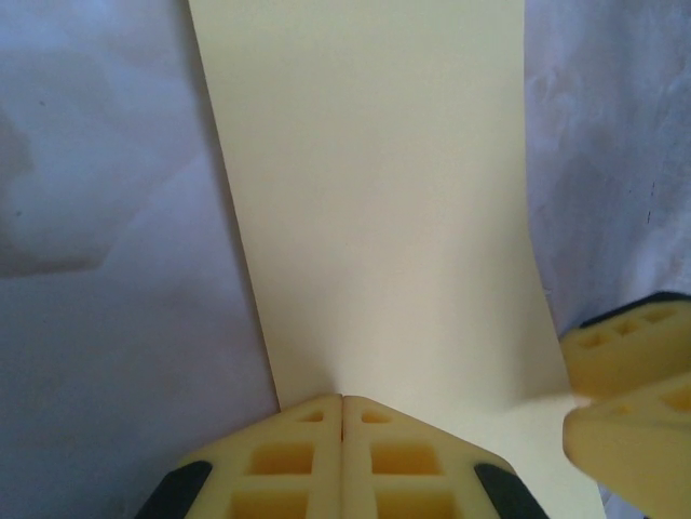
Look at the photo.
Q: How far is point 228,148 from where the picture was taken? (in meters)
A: Approximately 0.073 meters.
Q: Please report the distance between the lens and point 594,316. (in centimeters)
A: Somewhere near 18.5 centimeters.
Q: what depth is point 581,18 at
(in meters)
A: I'd say 0.143 meters.
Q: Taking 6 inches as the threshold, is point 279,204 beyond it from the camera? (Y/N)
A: N
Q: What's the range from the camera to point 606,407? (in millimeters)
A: That's 116 millimeters.
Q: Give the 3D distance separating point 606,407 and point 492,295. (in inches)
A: Around 1.7 inches, point to point.
